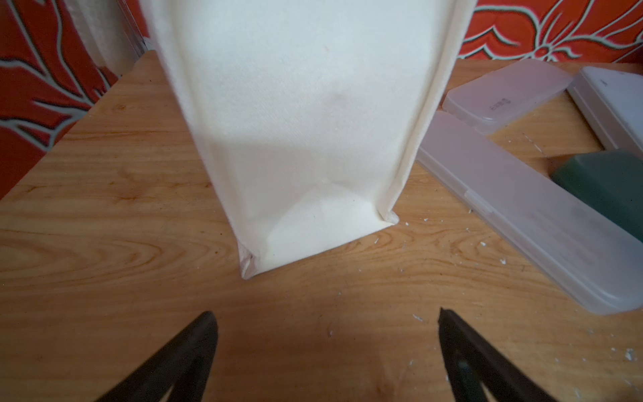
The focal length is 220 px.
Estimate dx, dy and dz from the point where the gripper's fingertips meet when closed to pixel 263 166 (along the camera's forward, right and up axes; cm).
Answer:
(1.1, -2.9, 6.2)

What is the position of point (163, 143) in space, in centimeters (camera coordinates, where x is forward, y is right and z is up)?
(25.2, -18.1, 5.3)

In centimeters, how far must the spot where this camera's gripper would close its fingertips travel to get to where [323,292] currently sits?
7.1

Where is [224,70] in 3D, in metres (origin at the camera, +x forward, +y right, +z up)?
(0.072, -0.032, 0.037)

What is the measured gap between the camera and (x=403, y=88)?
0.11 m

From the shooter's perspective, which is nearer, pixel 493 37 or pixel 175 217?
pixel 175 217

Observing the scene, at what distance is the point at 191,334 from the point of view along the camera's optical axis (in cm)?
7.9

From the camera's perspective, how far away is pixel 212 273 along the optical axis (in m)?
0.17

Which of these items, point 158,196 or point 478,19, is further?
point 478,19

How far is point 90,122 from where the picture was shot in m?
0.27

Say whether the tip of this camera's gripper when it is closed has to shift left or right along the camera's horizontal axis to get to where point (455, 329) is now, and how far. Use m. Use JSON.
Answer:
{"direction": "right", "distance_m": 0.049}

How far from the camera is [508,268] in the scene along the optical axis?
17.8 cm

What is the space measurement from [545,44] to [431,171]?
0.41m

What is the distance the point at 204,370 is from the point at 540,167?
33.5 cm

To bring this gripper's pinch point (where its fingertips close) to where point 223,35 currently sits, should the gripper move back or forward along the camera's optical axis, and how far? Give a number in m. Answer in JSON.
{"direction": "back", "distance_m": 0.029}

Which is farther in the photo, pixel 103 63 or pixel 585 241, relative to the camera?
pixel 103 63

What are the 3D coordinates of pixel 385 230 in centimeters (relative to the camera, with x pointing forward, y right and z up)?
(19.4, 5.2, -3.0)

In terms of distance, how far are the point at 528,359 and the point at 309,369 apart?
0.455ft

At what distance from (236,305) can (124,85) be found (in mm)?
343

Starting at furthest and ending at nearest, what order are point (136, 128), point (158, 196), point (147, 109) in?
1. point (147, 109)
2. point (136, 128)
3. point (158, 196)

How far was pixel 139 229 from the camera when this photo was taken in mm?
189

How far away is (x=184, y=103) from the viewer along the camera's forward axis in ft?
0.24

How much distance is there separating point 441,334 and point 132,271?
20.8 cm

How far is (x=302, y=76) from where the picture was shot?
86mm

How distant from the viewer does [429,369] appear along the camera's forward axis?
5.49 inches

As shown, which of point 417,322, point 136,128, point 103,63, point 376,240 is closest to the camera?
point 417,322

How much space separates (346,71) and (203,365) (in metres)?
0.12
